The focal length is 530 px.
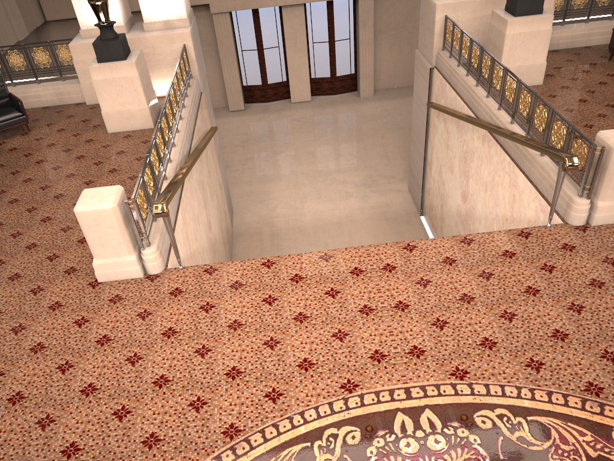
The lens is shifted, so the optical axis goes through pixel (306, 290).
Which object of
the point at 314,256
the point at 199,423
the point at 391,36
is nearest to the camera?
the point at 199,423

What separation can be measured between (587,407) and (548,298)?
113 centimetres

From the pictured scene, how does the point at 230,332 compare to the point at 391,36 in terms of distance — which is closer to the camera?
the point at 230,332

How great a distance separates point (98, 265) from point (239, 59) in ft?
40.8

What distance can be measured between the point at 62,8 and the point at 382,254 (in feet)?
43.9

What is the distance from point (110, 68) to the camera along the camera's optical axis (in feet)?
24.3

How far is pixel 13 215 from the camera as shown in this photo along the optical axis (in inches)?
248

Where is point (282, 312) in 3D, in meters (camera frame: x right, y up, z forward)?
(-0.22, -0.19, 4.62)

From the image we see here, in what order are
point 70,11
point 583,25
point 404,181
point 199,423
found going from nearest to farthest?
point 199,423 < point 583,25 < point 404,181 < point 70,11

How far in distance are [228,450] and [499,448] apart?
1804 mm

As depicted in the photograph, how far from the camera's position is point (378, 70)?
16168 mm

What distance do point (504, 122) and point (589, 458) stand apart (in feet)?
14.9

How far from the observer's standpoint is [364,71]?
15589mm

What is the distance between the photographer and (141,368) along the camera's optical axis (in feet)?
13.9

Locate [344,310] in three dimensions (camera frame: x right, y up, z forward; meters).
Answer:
(0.32, -0.16, 4.58)

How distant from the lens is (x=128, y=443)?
371cm

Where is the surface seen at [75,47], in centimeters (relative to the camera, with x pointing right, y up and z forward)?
(-369, 388, 841)

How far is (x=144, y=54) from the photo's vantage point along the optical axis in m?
8.56

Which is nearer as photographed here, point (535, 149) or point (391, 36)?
point (535, 149)

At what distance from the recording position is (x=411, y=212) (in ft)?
36.3

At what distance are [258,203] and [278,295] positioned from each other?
7.39 m

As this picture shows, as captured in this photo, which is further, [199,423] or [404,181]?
[404,181]

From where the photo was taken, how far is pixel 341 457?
138 inches
